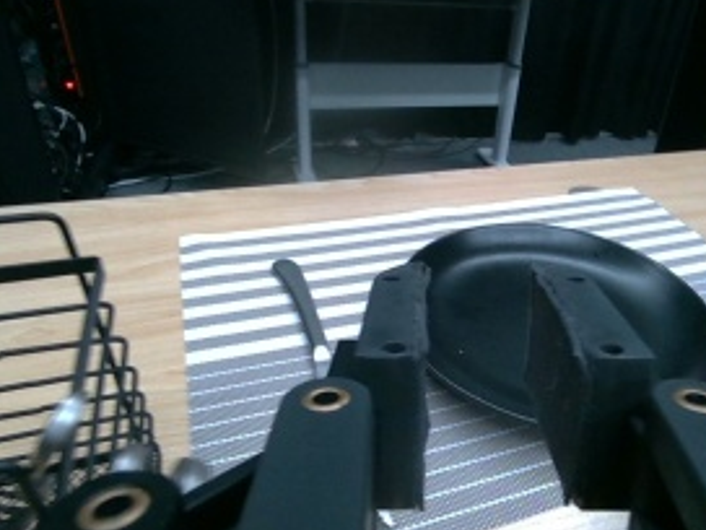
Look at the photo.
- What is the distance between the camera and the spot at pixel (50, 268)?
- roughly 20.2 centimetres
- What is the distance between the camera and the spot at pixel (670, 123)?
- roughly 139.0 centimetres
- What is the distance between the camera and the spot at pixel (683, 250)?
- roughly 46.2 centimetres
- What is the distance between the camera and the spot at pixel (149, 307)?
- roughly 39.3 centimetres
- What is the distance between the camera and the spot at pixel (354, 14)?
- roughly 189.5 centimetres
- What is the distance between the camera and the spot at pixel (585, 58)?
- roughly 219.0 centimetres
